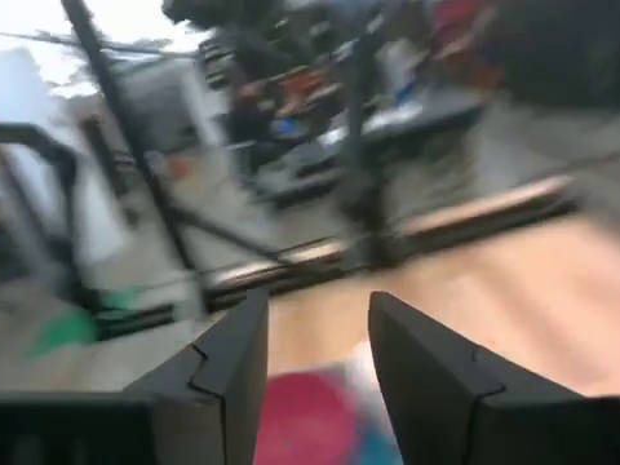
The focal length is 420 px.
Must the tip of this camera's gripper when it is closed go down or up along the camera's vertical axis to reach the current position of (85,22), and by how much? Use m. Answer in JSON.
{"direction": "up", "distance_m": 0.364}

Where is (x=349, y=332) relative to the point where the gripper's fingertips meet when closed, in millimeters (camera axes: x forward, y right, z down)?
(558, 58, 138)

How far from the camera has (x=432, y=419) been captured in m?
0.073

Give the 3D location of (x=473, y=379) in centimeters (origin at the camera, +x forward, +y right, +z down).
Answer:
(6.4, 2.4, 2.2)

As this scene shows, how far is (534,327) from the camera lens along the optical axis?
548mm

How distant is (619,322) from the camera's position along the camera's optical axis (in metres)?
0.511

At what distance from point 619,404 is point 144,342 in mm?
934

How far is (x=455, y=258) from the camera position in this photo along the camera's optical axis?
2.500ft

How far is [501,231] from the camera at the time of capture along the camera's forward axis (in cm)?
79.2

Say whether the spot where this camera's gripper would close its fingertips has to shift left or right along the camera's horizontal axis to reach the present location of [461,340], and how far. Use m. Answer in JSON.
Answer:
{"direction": "right", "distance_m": 0.025}

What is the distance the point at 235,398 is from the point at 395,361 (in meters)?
0.038

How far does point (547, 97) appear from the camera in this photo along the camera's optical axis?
12.119 feet

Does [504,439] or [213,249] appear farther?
[213,249]

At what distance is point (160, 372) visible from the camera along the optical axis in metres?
0.063

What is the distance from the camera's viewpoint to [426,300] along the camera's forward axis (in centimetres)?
67.6

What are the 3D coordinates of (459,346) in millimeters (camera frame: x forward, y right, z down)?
(76, 26, 20)

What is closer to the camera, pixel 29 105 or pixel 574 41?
pixel 29 105

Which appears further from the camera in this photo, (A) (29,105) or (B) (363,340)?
(A) (29,105)

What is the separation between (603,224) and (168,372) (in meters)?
0.808

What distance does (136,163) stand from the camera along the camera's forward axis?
73.9 centimetres

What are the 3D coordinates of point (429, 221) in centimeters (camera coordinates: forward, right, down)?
(89.7, 24.7, -2.3)

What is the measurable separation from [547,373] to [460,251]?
1.068 feet

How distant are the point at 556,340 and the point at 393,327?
1.706 feet

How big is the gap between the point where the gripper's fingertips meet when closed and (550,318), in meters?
0.544

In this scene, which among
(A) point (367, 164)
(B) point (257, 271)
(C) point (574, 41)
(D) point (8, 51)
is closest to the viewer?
(A) point (367, 164)

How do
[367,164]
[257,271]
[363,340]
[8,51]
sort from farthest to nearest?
[8,51] > [257,271] > [367,164] > [363,340]

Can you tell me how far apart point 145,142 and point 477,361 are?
0.765 metres
